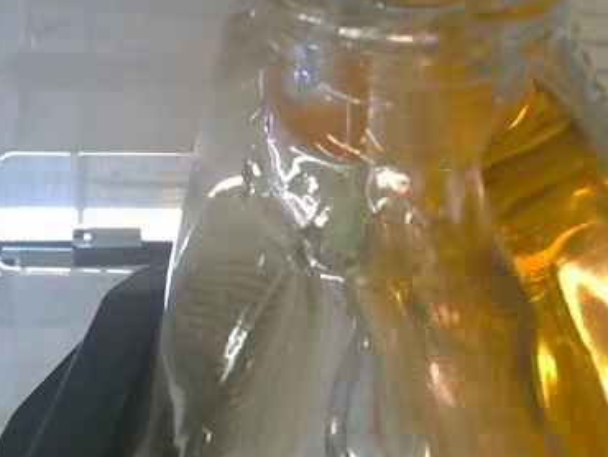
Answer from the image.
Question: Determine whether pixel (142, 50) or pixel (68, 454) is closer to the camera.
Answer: pixel (68, 454)

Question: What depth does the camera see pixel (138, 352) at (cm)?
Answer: 7.1

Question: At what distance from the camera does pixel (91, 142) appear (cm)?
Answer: 41.3

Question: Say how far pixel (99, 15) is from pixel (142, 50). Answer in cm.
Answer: 3.1

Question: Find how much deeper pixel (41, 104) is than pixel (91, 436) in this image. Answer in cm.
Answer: 32.0

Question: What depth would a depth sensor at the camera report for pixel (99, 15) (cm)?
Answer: 38.0

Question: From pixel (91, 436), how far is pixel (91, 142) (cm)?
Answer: 37.3

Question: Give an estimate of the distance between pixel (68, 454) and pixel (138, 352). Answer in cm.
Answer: 1.2

